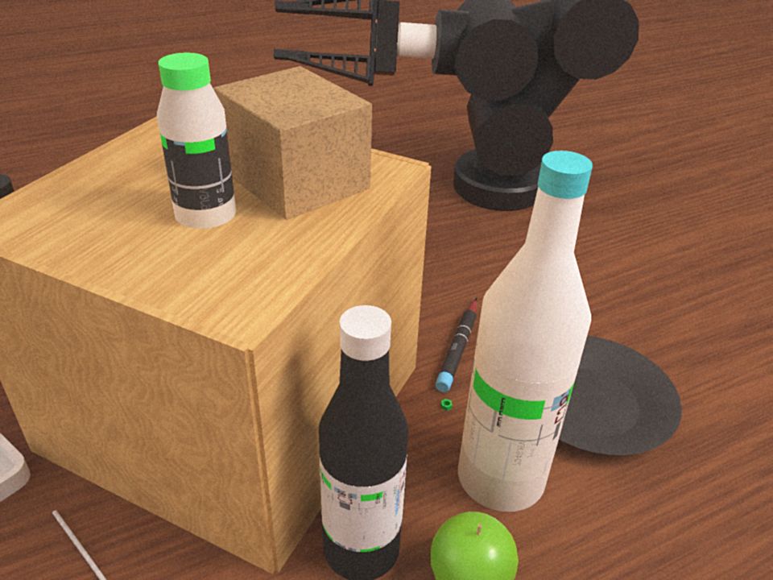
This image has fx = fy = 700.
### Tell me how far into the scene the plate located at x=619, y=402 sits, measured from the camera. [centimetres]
Roughly 67.5cm.

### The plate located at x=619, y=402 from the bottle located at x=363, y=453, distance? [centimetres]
Roughly 33.7cm.

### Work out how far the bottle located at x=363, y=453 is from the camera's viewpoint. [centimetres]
Roughly 43.9cm.

